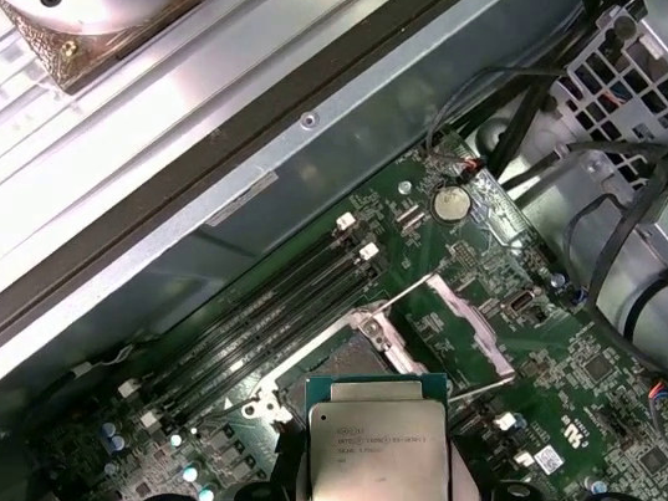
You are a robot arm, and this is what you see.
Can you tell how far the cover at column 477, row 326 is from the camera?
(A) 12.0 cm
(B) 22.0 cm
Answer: (B)
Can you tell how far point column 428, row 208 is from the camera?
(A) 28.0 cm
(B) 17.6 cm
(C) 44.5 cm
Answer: (A)
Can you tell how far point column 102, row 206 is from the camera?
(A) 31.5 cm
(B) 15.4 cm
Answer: (A)
